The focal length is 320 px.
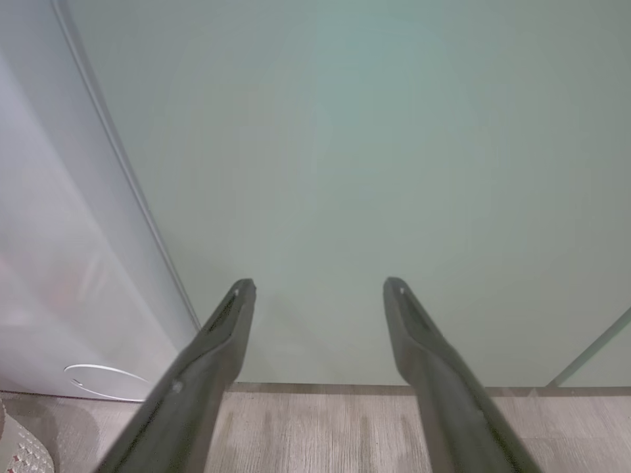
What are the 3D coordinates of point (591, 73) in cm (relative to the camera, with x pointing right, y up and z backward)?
(14.8, 8.8, -17.2)

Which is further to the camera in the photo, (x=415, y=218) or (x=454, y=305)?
(x=454, y=305)

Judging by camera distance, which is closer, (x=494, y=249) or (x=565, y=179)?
(x=565, y=179)

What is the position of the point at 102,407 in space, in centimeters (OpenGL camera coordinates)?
(-33.2, -26.7, -47.5)

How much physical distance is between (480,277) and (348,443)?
0.322 m

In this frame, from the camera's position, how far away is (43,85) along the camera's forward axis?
180 mm

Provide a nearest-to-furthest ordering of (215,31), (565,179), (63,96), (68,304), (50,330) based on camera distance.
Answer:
(215,31), (63,96), (565,179), (68,304), (50,330)

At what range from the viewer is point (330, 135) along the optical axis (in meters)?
0.199

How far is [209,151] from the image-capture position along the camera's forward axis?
0.208 metres

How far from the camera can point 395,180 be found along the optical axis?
217 millimetres

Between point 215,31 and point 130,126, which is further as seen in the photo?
point 130,126

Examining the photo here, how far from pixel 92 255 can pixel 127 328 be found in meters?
0.103

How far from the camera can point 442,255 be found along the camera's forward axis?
0.849 feet

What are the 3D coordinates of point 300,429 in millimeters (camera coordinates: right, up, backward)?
(-22, -286, -452)

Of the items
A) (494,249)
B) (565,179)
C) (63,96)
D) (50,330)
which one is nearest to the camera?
(63,96)

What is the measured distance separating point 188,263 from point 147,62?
0.495 ft

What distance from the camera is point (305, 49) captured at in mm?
171

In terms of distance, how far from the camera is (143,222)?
25.1 centimetres

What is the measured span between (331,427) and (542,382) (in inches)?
11.58

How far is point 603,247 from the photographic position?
9.80 inches

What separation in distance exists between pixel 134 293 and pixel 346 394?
360 millimetres

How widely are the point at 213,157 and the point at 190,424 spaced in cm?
17.8

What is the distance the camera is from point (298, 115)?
0.631 ft
